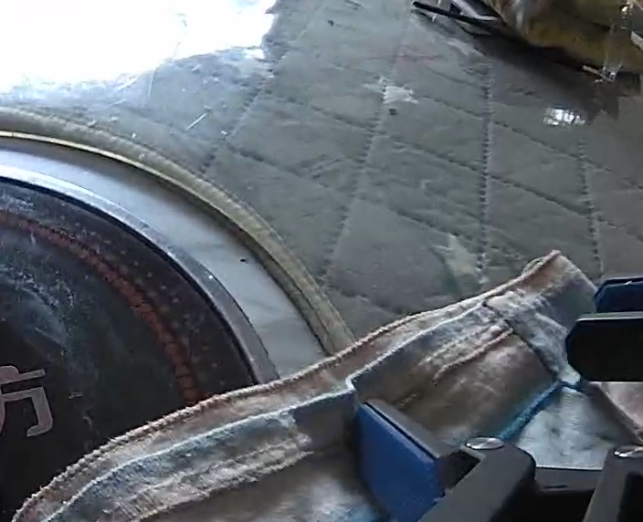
**Question:** Which is farther from the spot the photo was taken from, the surface at <101, 413> or the surface at <401, 23>?
1) the surface at <401, 23> 2) the surface at <101, 413>
**Answer:** 1) the surface at <401, 23>

**Question:** For the log: distance between the surface at <300, 2> and the surface at <101, 413>?
1) 75.4 centimetres 2) 48.7 centimetres 3) 20.3 centimetres 4) 31.5 centimetres
**Answer:** 4) 31.5 centimetres

**Question:** Next, the distance between the surface at <554, 221> and the surface at <401, 23>.
1) 34.3 centimetres 2) 19.0 centimetres 3) 10.5 centimetres 4) 61.8 centimetres
**Answer:** 2) 19.0 centimetres

**Question:** Give me the range from the camera to the surface at <554, 221>.
1) 46.4 centimetres 2) 72.5 centimetres 3) 29.7 centimetres 4) 19.0 centimetres
**Answer:** 3) 29.7 centimetres

**Question:** Work out which of the surface at <300, 2> and the surface at <81, 177> is closer to the camera.
1) the surface at <300, 2> 2) the surface at <81, 177>
**Answer:** 2) the surface at <81, 177>

